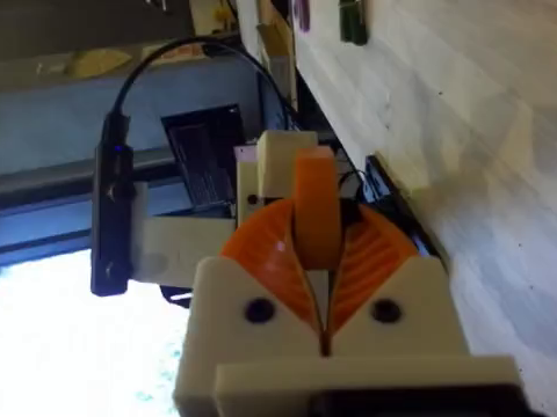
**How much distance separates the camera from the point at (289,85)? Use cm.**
about 147.8cm

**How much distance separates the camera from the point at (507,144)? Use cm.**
about 27.4cm

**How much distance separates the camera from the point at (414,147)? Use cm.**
about 41.9cm

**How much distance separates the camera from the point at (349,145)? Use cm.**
about 64.2cm

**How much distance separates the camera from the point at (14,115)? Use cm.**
about 329.4cm

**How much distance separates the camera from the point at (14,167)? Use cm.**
about 361.3cm

